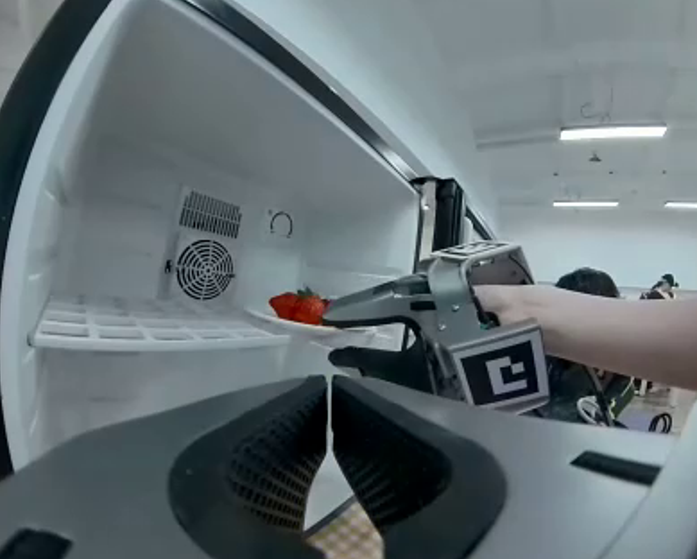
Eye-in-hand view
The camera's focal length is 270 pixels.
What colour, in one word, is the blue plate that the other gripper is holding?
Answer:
White
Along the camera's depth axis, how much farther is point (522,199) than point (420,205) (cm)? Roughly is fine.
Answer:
484
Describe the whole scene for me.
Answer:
My gripper is in front of an open, mostly empty white fridge. Someone's arm reaches in from the right with another gripper, which is at a white plate holding red items that look like strawberries. Behind that is a bright white room with ceiling lights and a dark-haired person.
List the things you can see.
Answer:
I can see an open fridge with a wire-like shelf, a plate of red strawberry-like items, vents, a hand-held gripper, a person's arm and ceiling lights.
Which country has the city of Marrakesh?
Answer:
Marrakesh is in Morocco.
